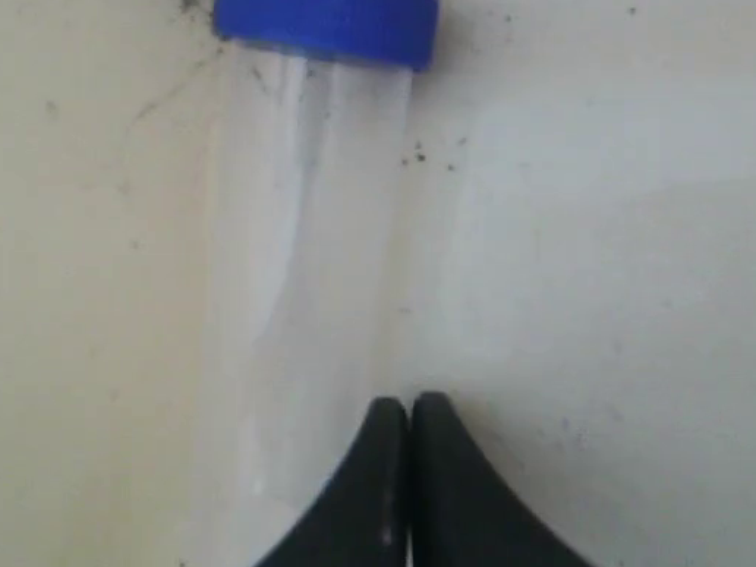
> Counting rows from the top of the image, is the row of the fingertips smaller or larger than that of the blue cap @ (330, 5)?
larger
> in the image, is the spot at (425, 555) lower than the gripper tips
yes
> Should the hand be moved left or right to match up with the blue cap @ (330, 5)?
left
